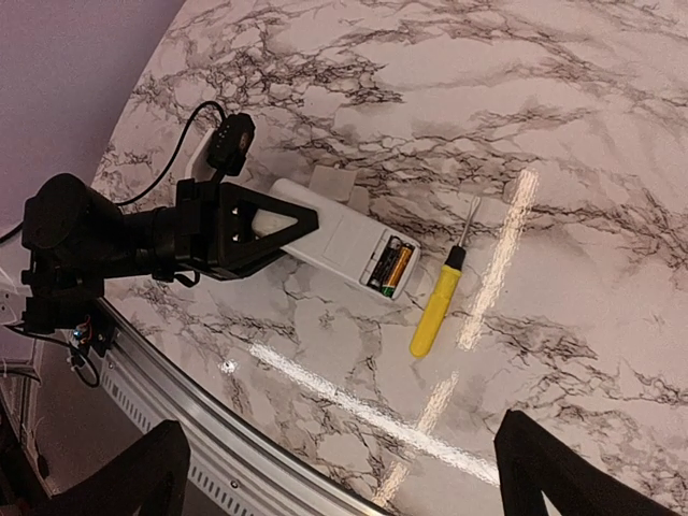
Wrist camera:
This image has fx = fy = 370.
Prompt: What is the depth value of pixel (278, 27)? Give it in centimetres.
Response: 46 cm.

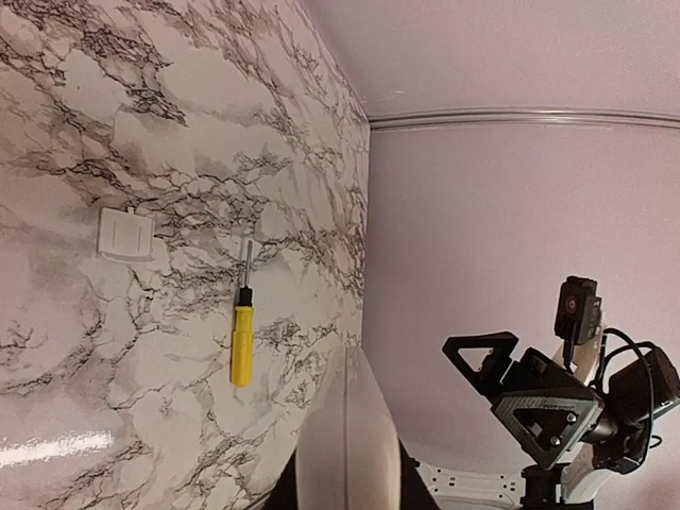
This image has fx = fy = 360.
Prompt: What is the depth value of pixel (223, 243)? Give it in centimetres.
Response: 33 cm.

